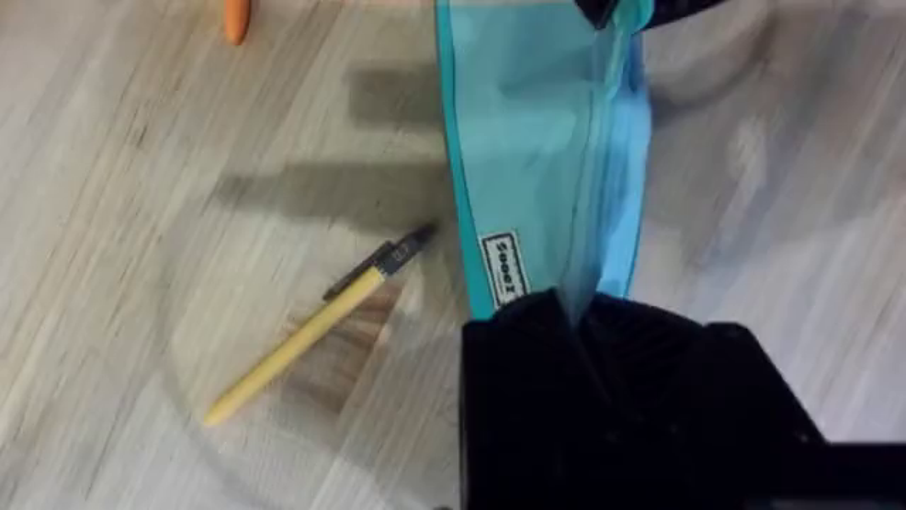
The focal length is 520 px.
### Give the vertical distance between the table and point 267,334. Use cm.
Its height is 0.0 cm.

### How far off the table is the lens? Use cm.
It's 26.5 cm up.

